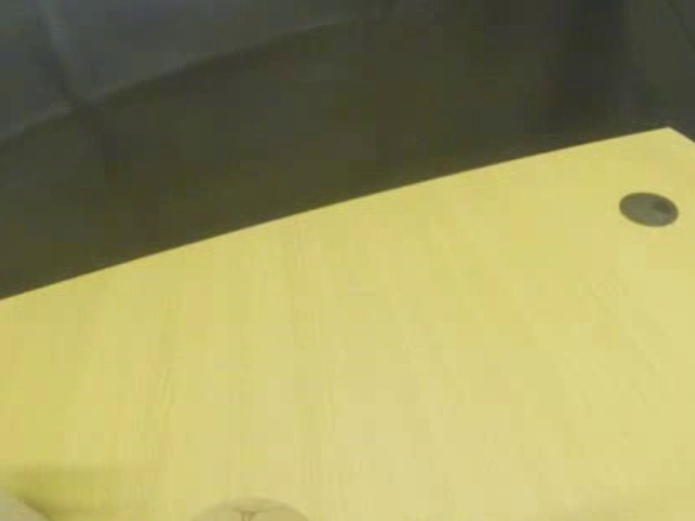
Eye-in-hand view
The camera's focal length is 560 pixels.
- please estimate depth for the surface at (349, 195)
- 610 mm.
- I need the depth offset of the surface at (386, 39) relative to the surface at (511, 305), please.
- 132 mm.
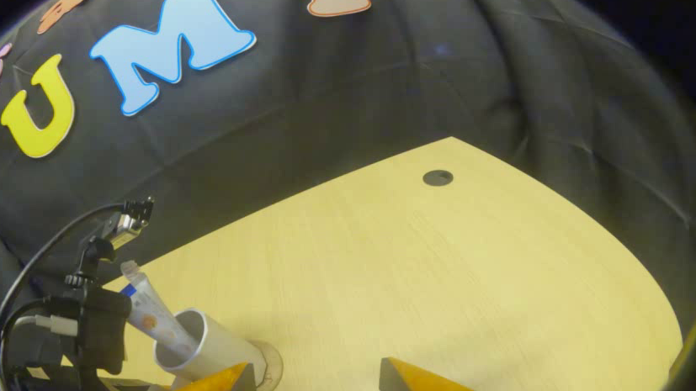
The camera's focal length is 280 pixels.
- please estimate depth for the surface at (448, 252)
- 320 mm.
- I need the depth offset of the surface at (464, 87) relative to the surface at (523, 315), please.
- 357 mm.
